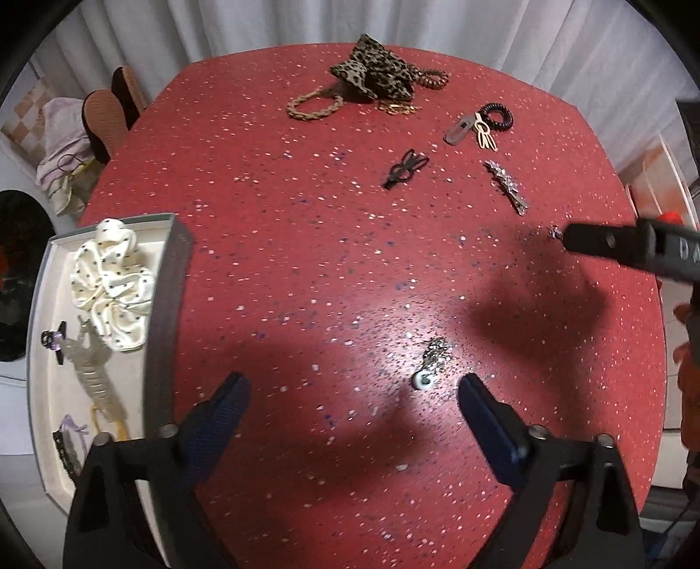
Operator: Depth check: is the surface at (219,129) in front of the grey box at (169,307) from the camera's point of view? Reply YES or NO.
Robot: NO
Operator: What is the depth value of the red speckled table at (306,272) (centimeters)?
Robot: 18 cm
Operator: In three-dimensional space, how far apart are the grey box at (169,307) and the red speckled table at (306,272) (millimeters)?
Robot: 100 mm
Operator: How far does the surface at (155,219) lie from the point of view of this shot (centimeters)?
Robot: 15 cm
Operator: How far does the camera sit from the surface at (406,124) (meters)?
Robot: 0.23 m
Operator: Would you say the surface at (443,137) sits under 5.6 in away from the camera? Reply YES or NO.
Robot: NO
